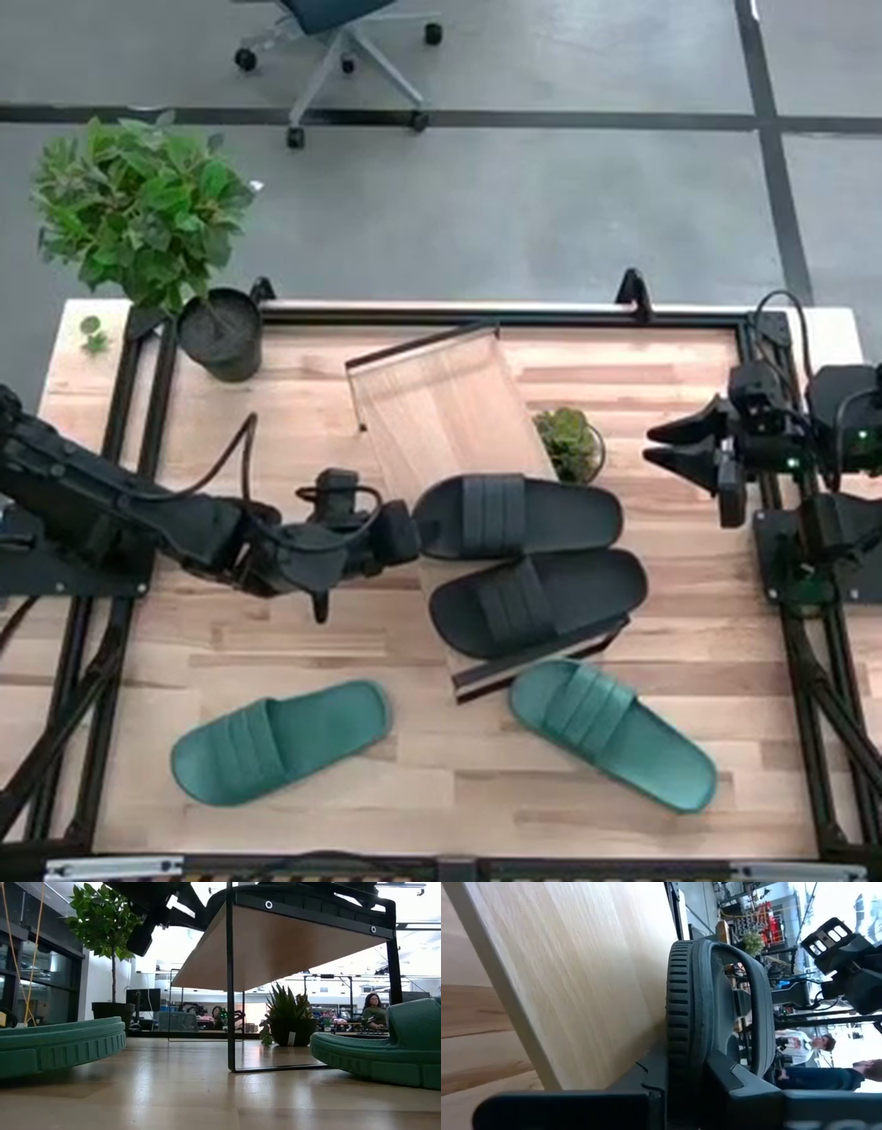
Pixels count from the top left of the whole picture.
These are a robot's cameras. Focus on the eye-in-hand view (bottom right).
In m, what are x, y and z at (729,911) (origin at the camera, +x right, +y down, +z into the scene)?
(1.560, -2.272, 5.215)

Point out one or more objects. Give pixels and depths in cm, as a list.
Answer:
- plank (579,964): 11.7 cm

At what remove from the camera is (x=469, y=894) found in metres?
0.077

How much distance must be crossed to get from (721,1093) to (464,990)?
0.234m

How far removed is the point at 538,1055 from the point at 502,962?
3.9 cm

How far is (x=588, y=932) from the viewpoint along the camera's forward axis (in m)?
0.126

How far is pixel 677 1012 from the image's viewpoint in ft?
0.286

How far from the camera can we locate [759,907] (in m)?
4.899

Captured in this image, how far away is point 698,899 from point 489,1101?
15.051ft

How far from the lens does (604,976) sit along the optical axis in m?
0.134

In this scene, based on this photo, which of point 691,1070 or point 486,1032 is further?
point 486,1032

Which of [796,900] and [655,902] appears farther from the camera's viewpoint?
[796,900]

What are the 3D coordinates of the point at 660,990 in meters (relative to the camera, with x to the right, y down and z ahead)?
(-0.002, -0.015, 0.198)

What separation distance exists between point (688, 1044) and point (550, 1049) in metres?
0.059

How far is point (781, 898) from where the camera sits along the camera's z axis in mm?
4660

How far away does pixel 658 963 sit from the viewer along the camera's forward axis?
0.660ft

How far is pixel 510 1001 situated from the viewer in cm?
8.7

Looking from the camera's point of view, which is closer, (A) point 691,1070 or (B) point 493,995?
(A) point 691,1070
